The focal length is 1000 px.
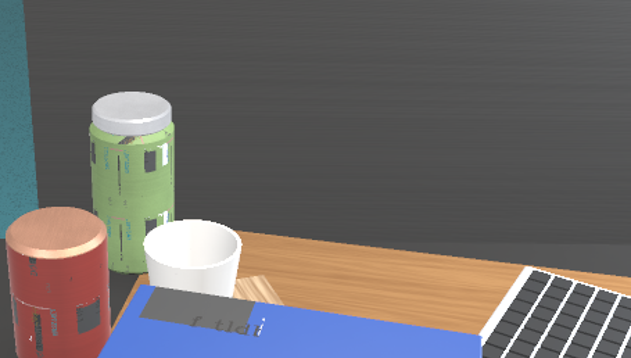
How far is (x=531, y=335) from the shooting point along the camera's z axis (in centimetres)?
81.0

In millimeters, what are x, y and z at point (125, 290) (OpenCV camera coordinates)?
(-165, 97, 860)

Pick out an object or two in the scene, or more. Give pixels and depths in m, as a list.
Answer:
- jar (132, 172): 0.828 m
- can (58, 289): 0.706 m

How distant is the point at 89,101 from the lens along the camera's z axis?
120.0 cm

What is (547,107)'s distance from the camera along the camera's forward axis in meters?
1.267

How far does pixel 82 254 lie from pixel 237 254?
117mm

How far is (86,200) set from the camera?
49.52 inches

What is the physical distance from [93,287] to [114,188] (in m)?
0.133

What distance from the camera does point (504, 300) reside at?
0.859 meters

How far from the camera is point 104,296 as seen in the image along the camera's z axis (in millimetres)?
741

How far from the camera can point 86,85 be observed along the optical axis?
3.904 feet

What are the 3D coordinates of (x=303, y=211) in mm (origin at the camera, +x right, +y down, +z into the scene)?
(-16, 42, 1297)

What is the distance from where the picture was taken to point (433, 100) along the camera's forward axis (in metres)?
1.247
